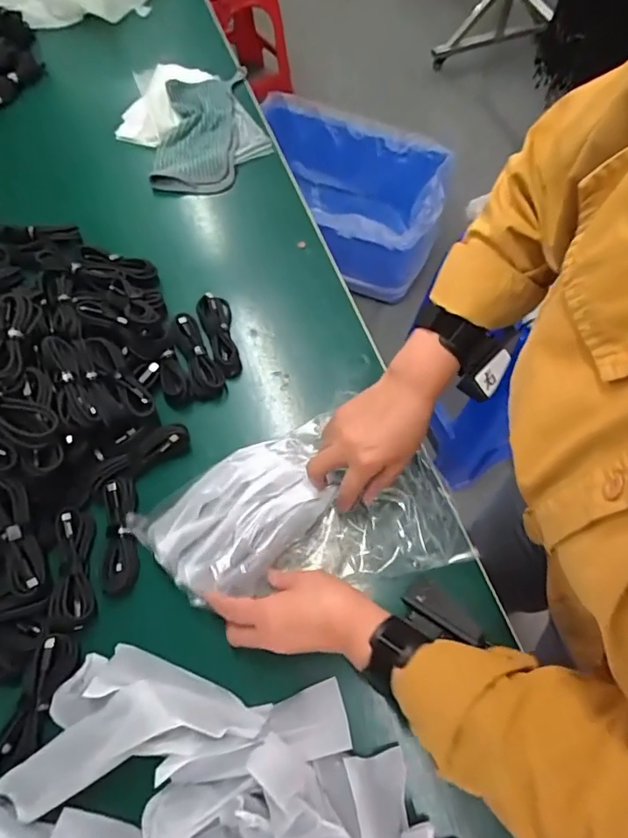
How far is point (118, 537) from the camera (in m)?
0.497
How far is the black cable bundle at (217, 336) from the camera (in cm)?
60.5
